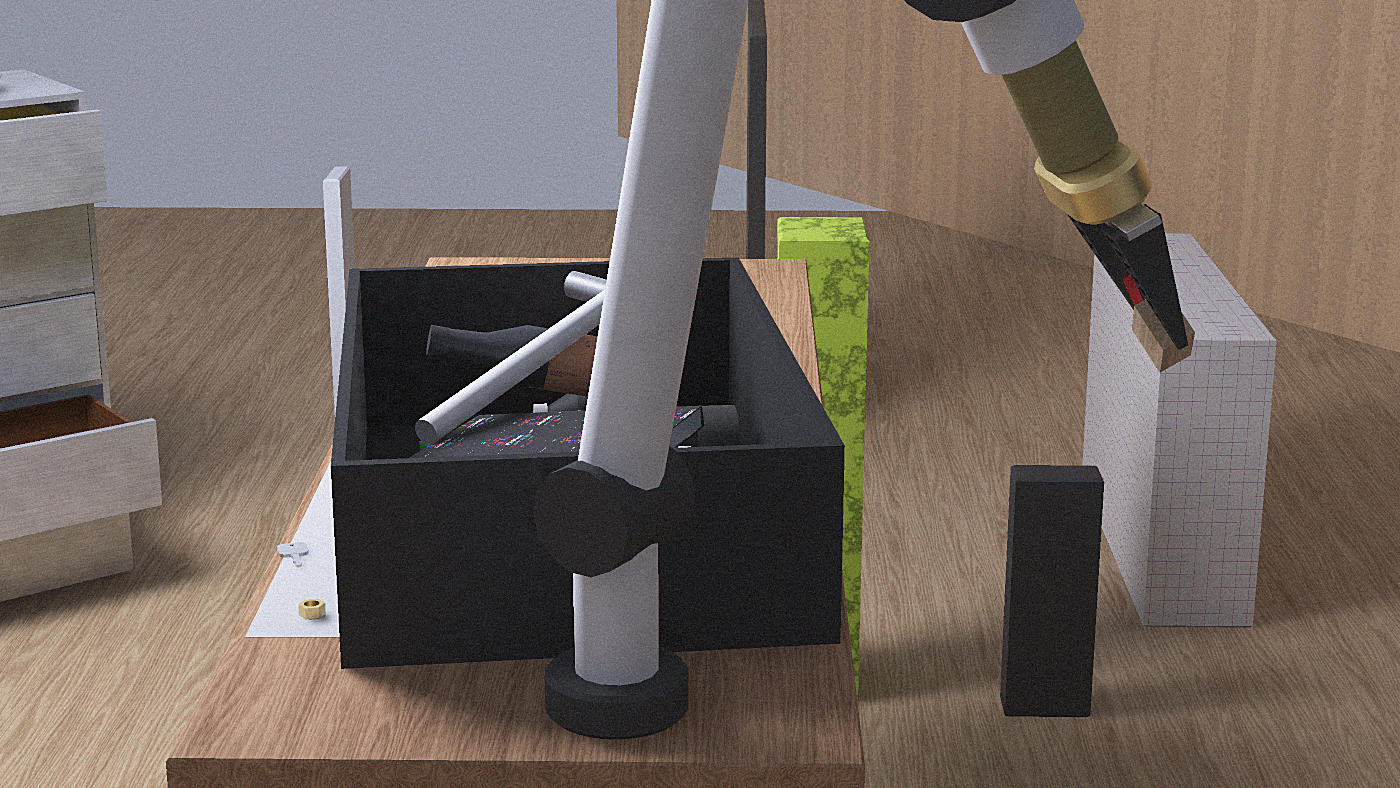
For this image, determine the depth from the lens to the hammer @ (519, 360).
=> The depth is 2.11 metres.
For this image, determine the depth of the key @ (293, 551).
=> The depth is 2.00 metres.
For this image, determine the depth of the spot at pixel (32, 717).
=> The depth is 3.38 metres.
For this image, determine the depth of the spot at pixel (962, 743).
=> The depth is 3.30 metres.
